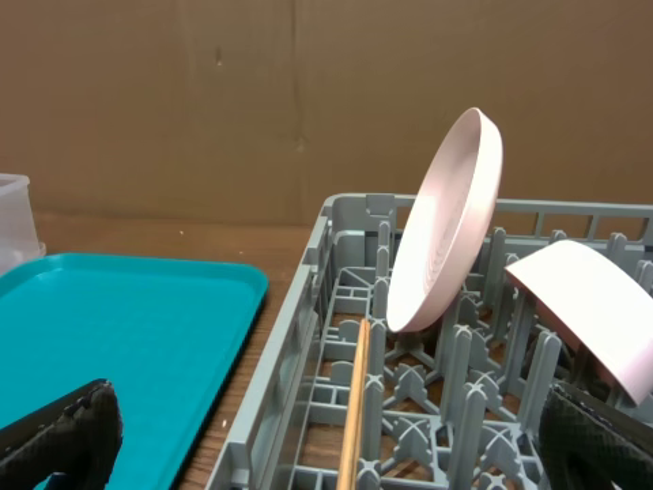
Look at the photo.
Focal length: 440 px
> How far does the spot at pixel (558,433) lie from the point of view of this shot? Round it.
About 9 centimeters.
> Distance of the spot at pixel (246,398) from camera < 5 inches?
no
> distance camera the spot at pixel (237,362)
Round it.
About 38 centimeters from the camera.
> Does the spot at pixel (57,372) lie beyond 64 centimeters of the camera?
no
